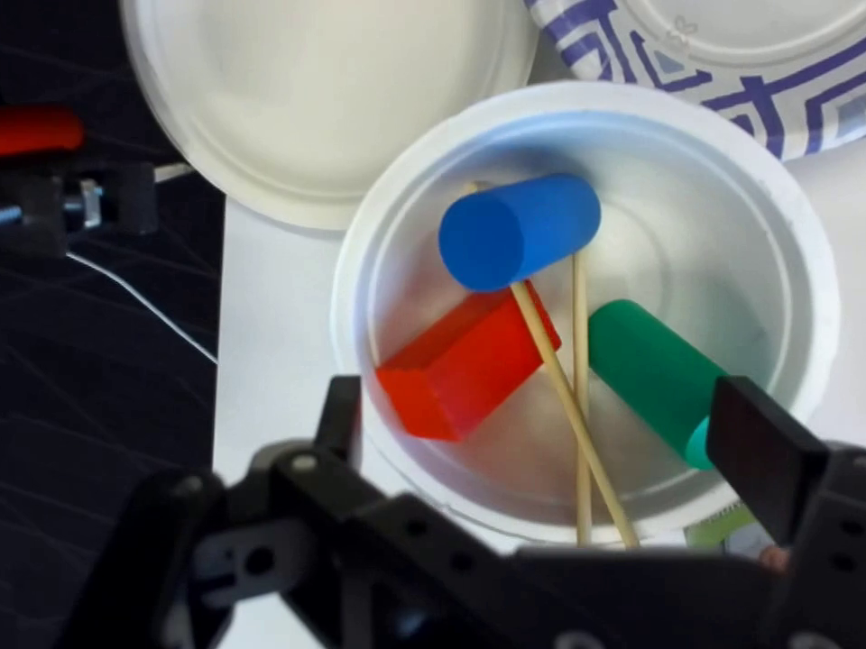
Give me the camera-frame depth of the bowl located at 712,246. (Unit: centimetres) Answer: 23 cm, roughly.
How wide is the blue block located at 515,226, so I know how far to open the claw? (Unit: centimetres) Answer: Approximately 3 cm.
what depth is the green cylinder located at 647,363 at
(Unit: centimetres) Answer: 22 cm.
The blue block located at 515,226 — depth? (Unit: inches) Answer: The blue block located at 515,226 sits about 7 in away.
